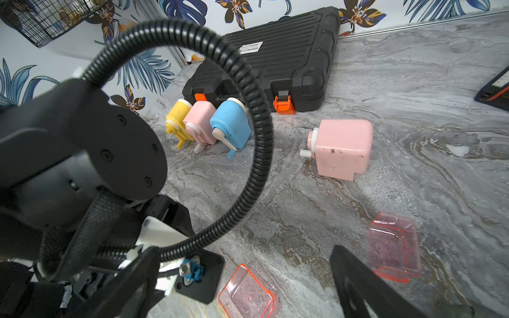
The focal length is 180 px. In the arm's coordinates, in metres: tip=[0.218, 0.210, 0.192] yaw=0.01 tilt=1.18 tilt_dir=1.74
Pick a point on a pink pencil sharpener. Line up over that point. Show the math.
Pink pencil sharpener: pixel (340, 141)
Going straight down, the gripper lands at: (298, 288)
Offset right in the image ≈ 0.088 m
Offset up in the image ≈ 0.137 m
Image right, in the arm's axes = (cos(yaw), sin(yaw)) = (cos(0.01), sin(0.01)) = (1.000, 0.010)
Image up, in the arm's axes = (-sin(yaw), cos(yaw)) = (-0.010, 1.000)
Move = offset right * image right + offset up * image up = 0.088 * (1.000, 0.010) + 0.137 * (-0.010, 1.000) = (0.087, 0.138) m
Target = tip + move = (0.218, 0.210) + (0.087, 0.138) = (0.305, 0.348) m
Length of the move = sqrt(0.087^2 + 0.138^2) = 0.163 m
Lined up already (within 0.02 m)? 0.163 >= 0.02, so no
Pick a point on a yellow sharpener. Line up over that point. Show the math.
Yellow sharpener: pixel (175, 127)
Going straight down, the gripper lands at: (298, 288)
Offset right in the image ≈ -0.227 m
Offset up in the image ≈ 0.294 m
Image right, in the arm's axes = (cos(yaw), sin(yaw)) = (cos(0.01), sin(0.01)) = (1.000, 0.010)
Image up, in the arm's axes = (-sin(yaw), cos(yaw)) = (-0.010, 1.000)
Move = offset right * image right + offset up * image up = -0.227 * (1.000, 0.010) + 0.294 * (-0.010, 1.000) = (-0.230, 0.292) m
Target = tip + move = (0.218, 0.210) + (-0.230, 0.292) = (-0.012, 0.502) m
Length of the move = sqrt((-0.230)^2 + 0.292^2) = 0.372 m
Lined up already (within 0.02 m)? 0.372 >= 0.02, so no
